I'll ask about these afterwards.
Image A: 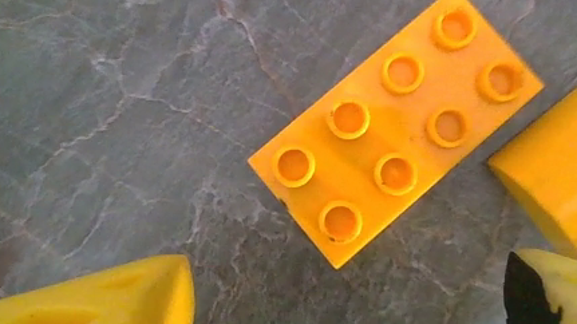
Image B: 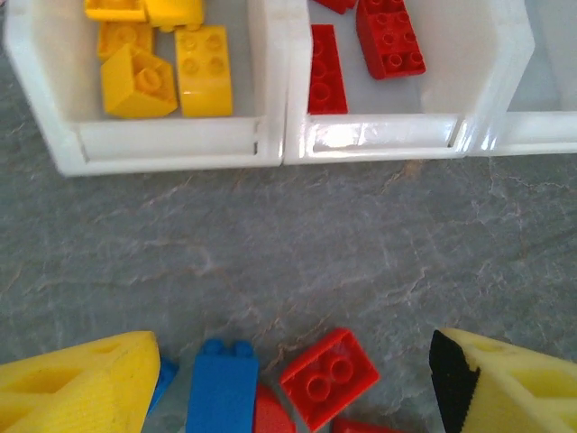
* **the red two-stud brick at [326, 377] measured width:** 4.8 cm
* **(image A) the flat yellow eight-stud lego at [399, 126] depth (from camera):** 12.0 cm
